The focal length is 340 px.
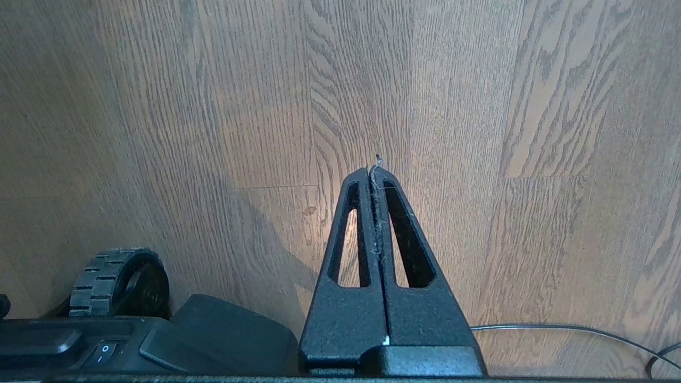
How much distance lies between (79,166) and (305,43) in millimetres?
365

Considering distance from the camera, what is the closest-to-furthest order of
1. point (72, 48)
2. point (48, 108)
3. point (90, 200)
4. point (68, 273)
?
point (72, 48) < point (48, 108) < point (90, 200) < point (68, 273)

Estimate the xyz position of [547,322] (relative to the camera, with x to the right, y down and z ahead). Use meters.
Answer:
(0.347, 0.214, 0.572)

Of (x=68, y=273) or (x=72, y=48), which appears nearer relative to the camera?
(x=72, y=48)

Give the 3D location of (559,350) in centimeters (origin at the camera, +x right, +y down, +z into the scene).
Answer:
(38.4, 27.4, 59.7)

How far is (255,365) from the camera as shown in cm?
45.8

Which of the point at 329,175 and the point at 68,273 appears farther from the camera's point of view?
the point at 68,273

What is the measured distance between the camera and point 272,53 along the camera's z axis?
0.416m

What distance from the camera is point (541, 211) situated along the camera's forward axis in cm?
48.7

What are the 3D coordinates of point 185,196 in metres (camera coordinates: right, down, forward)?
(-0.227, 0.003, 0.498)

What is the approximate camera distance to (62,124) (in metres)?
0.457

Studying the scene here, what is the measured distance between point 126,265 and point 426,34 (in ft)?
1.596

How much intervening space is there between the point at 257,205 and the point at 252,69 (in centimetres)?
18.7

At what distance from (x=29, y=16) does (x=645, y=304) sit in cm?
96.9

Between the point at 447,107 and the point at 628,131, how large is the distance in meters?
0.244

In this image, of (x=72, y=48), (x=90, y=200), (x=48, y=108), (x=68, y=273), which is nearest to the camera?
(x=72, y=48)

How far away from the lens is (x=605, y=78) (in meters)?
0.418

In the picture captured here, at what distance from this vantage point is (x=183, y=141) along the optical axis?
0.464 meters

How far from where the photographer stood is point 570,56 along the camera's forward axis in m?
0.407

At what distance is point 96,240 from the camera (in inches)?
20.96

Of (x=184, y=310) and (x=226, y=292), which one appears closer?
(x=184, y=310)

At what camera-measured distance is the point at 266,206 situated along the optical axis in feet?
1.642

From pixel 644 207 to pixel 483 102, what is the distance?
29.8cm
